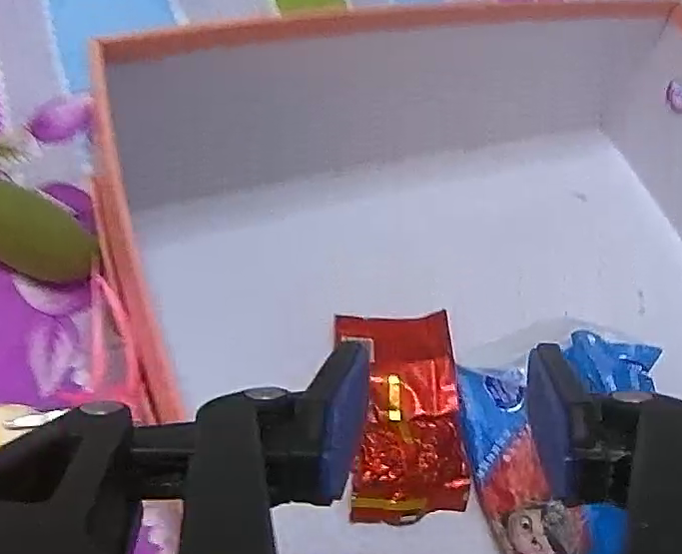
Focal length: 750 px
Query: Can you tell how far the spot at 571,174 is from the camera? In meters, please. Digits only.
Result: 0.404
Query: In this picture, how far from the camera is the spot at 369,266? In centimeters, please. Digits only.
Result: 34.9
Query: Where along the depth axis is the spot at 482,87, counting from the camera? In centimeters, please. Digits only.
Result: 35.6
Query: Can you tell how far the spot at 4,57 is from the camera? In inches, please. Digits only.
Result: 16.2
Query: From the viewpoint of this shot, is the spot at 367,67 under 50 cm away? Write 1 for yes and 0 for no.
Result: 1
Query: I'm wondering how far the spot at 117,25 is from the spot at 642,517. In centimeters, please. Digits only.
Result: 45.4
